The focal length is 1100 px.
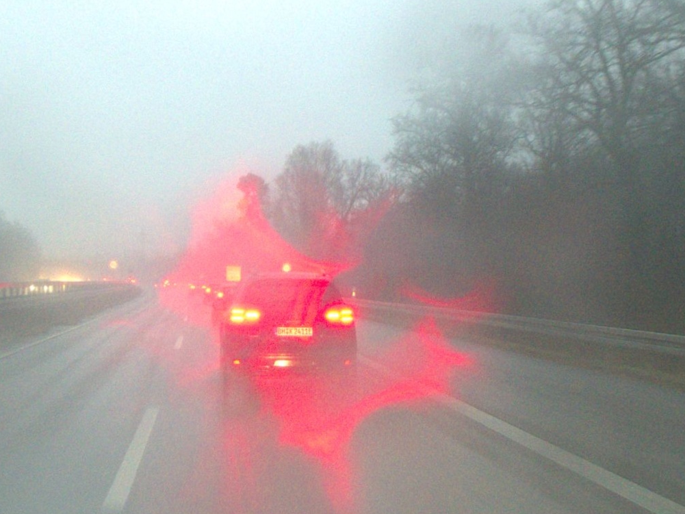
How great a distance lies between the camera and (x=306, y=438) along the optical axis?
43.9ft

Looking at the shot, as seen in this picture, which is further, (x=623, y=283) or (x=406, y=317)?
(x=623, y=283)

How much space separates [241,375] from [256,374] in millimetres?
193

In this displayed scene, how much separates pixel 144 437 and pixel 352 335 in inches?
142

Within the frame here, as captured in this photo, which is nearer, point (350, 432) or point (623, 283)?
point (350, 432)

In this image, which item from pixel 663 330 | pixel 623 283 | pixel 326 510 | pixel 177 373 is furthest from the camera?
pixel 623 283

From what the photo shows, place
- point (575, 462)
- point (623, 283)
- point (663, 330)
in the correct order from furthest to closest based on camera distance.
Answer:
1. point (623, 283)
2. point (663, 330)
3. point (575, 462)

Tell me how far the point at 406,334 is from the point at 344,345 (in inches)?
30.8

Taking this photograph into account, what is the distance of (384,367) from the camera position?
44.7 feet

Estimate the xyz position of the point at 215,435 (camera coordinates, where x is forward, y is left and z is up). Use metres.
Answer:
(13.45, 1.55, -2.09)

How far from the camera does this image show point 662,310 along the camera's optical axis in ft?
93.8

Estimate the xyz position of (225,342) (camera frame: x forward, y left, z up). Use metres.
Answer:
(13.58, 1.45, -1.01)

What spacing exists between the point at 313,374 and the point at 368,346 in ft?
2.61

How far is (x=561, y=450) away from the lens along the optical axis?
10576 mm

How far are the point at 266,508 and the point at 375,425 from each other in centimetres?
610

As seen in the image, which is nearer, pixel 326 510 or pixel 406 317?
pixel 326 510

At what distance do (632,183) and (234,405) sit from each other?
54898 millimetres

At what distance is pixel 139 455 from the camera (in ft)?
32.2

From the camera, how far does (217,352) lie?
13571 millimetres

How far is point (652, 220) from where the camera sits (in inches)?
2502

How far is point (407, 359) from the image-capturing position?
13819 millimetres

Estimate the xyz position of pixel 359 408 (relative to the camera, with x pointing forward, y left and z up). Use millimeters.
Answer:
(13575, -210, -1771)

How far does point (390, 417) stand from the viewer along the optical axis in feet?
44.5
